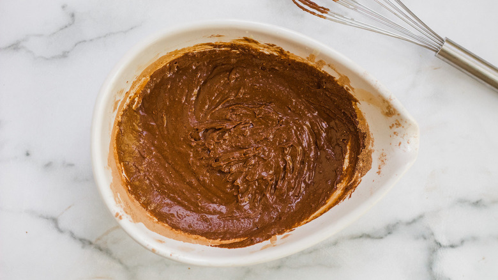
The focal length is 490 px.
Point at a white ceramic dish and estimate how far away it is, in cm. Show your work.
Pixel: (306, 236)
Endpoints: (94, 128), (415, 151)
Size in pixels = sqrt((415 - 94)**2 + (151 - 128)**2) = 322 px
True size ~ 30.5 cm
Distance = focal length * true size / size in pixels = 490 * 30.5 / 322 = 46.4 cm
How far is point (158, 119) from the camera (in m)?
0.514
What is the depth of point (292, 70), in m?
0.507
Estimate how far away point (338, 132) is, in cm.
52.4
